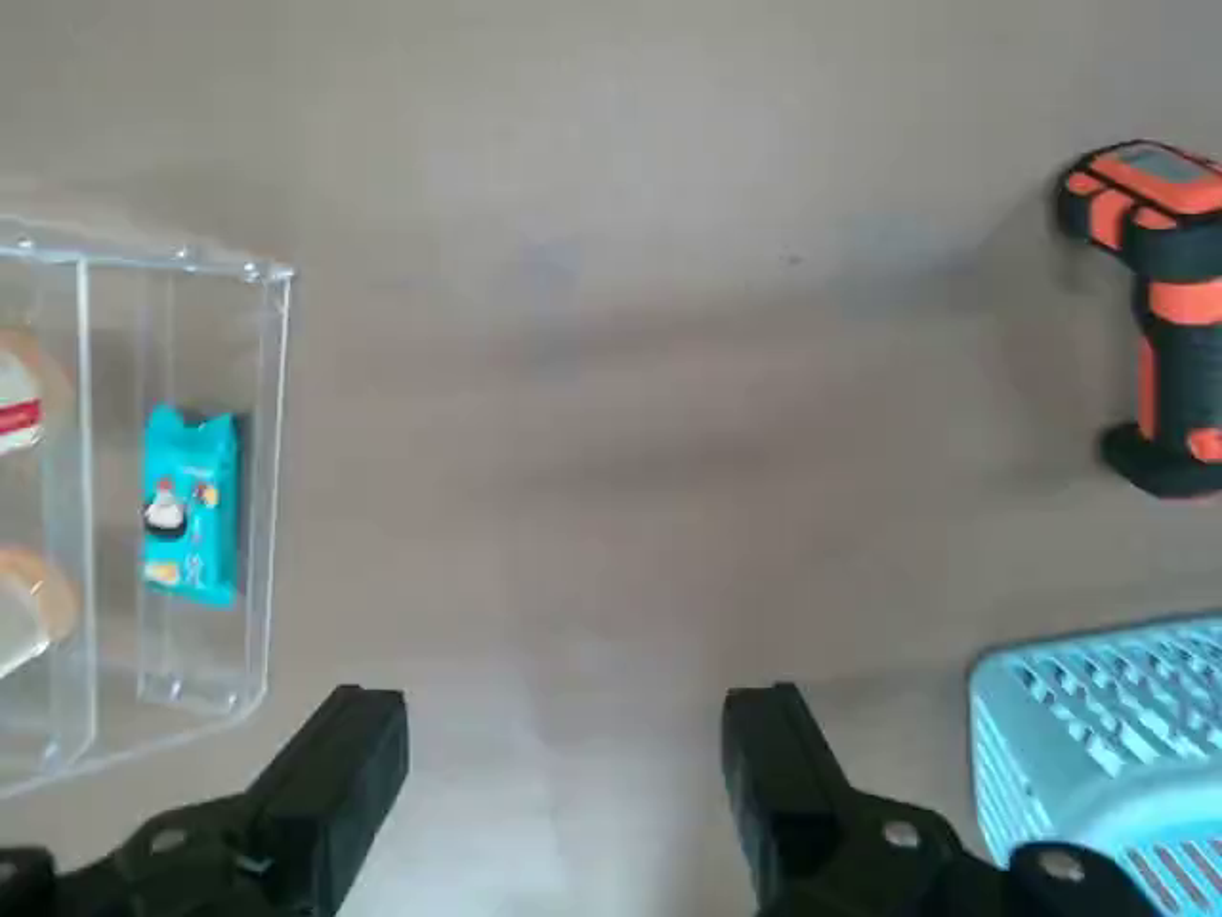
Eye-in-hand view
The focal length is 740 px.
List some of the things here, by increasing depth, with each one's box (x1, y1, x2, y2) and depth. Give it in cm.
- orange black power drill: [1056, 141, 1222, 497]; 36.5 cm
- tape roll: [0, 329, 74, 455]; 37.3 cm
- light blue plastic basket: [970, 617, 1222, 915]; 38.7 cm
- tape roll: [0, 546, 80, 676]; 41.5 cm
- blue snack packet: [141, 405, 239, 606]; 46.6 cm
- clear plastic container: [0, 220, 292, 795]; 53.2 cm

